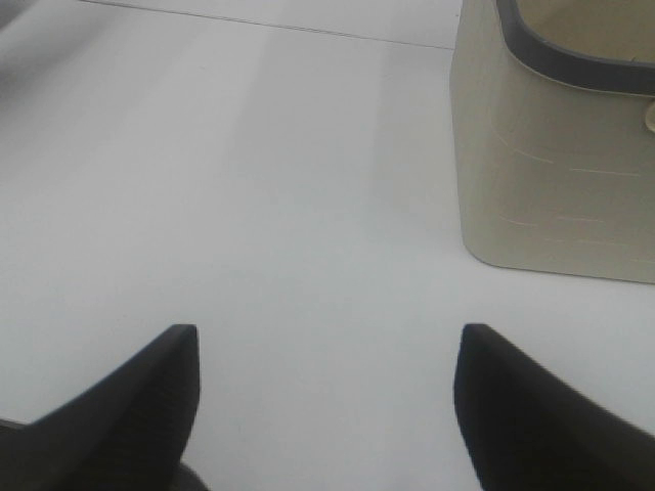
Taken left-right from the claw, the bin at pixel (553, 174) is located 15.9 centimetres to the right.
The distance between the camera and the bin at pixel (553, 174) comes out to 35.2 centimetres.
